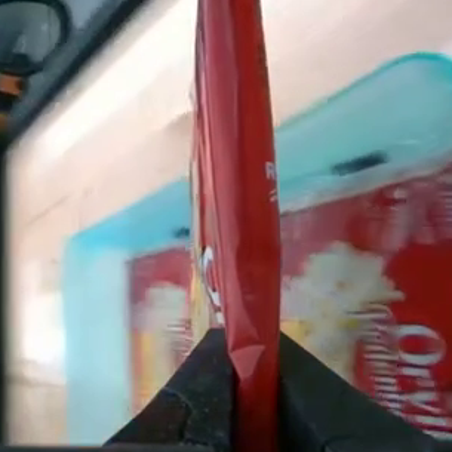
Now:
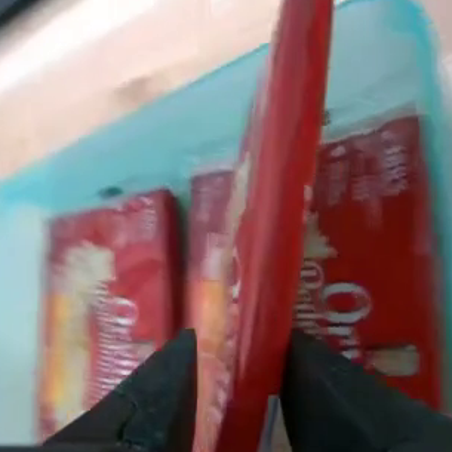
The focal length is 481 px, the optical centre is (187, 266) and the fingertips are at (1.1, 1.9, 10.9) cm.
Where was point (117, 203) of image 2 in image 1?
[187, 238]
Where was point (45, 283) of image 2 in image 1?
[129, 321]
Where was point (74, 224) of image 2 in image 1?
[152, 264]
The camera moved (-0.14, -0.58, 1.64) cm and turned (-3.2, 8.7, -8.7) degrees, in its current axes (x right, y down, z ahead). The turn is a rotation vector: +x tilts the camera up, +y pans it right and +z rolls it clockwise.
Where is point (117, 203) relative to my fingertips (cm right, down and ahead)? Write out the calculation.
Match in image 1: (187, 238)
Lens distortion: small
With the camera's turn undone = (187, 238) rotated by (3.2, -8.7, 8.7) degrees = (120, 205)
Disparity in x = 120 - 117 = 3 px, too small to triangulate
Estimated depth: about 25.0 cm
Right of the camera = (x - centre x) * depth / focal length = (117 - 187) * 25.0 / 481 = -3.6 cm
Down from the camera = (y - centre y) * depth / focal length = (203 - 266) * 25.0 / 481 = -3.3 cm
From the fingertips = (right, down, depth) - fingertips = (-3.6, -3.3, 25.0) - (1.1, 1.9, 10.9) = (-4.7, -5.2, 14.1) cm
Between the fingers? no
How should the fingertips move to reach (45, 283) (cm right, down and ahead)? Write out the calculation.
Match in image 1: (129, 321)
Lens distortion: small
With the camera's turn undone = (129, 321) rotated by (3.2, -8.7, 8.7) degrees = (48, 280)
Disparity in x = 48 - 45 = 3 px, too small to triangulate
Estimated depth: about 28.6 cm
Right of the camera = (x - centre x) * depth / focal length = (45 - 187) * 28.6 / 481 = -8.4 cm
Down from the camera = (y - centre y) * depth / focal length = (283 - 266) * 28.6 / 481 = 1.0 cm
From the fingertips = (right, down, depth) - fingertips = (-8.4, 1.0, 28.6) - (1.1, 1.9, 10.9) = (-9.5, -0.9, 17.7) cm
Between the fingers? no
